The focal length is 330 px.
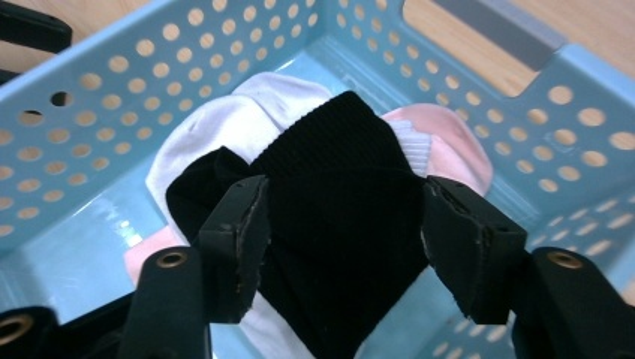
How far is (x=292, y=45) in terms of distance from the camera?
23.0 cm

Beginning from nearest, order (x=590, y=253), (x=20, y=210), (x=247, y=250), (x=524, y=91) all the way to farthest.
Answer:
(x=247, y=250), (x=590, y=253), (x=524, y=91), (x=20, y=210)

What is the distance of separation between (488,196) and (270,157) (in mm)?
135

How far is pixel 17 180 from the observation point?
0.535 ft

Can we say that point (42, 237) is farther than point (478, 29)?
Yes

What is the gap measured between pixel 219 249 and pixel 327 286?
7.1 centimetres

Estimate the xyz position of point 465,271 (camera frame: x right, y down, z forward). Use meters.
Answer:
(0.035, 0.022, 0.076)

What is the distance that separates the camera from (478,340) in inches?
5.09

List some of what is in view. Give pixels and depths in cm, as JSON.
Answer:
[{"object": "black ribbed sock", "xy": [337, 195], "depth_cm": 13.6}]

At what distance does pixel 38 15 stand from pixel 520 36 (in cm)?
28.3

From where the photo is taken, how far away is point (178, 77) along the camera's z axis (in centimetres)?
18.5

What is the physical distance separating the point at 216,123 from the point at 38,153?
8.8 cm

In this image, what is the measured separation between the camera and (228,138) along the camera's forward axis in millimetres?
190

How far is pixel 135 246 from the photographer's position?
0.180 meters

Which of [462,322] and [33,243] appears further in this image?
[33,243]

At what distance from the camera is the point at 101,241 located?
0.637 ft

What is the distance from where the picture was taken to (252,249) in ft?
0.267

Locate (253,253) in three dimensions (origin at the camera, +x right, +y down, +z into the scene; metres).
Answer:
(-0.016, 0.019, 0.082)
